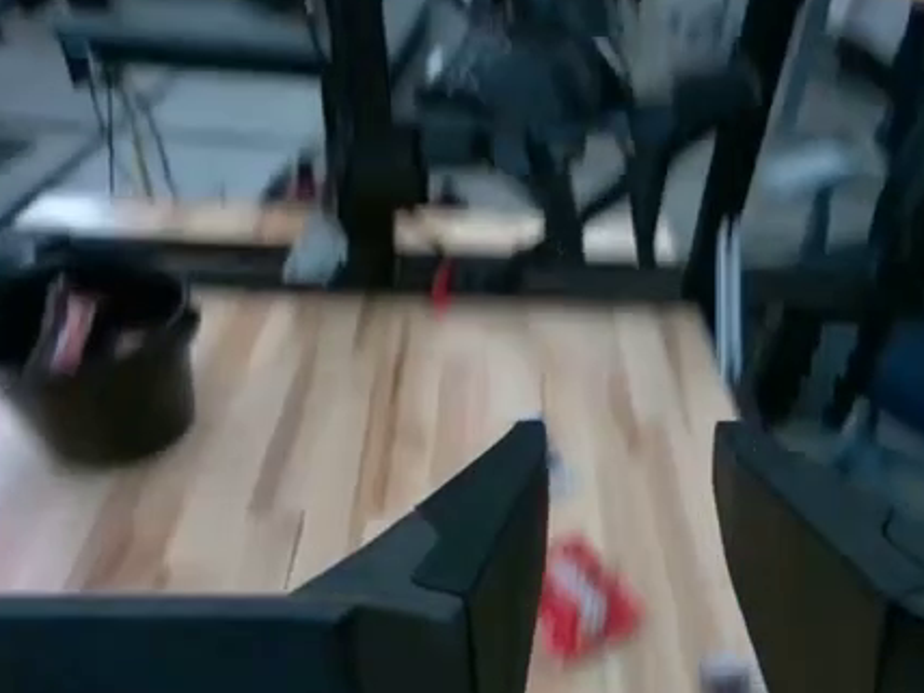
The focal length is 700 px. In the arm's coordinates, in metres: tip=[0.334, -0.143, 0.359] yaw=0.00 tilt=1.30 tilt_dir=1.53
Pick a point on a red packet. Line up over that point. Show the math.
Red packet: at (590, 609)
Going straight down, the gripper lands: below the image
Offset right in the image ≈ 0.052 m
Offset up in the image ≈ 0.200 m
Image right, in the arm's axes = (cos(yaw), sin(yaw)) = (cos(0.00), sin(0.00)) = (1.000, 0.000)
Image up, in the arm's axes = (-sin(yaw), cos(yaw)) = (0.000, 1.000)
Move = offset right × image right + offset up × image up = 0.052 × (1.000, 0.000) + 0.200 × (0.000, 1.000) = (0.052, 0.200) m
New position = tip + move = (0.334, -0.143) + (0.052, 0.200) = (0.386, 0.057) m
Distance to move = √(0.052² + 0.200²) = 0.207 m
Lined up before the move (within 0.02 m)? 0.207 ≥ 0.02, so no
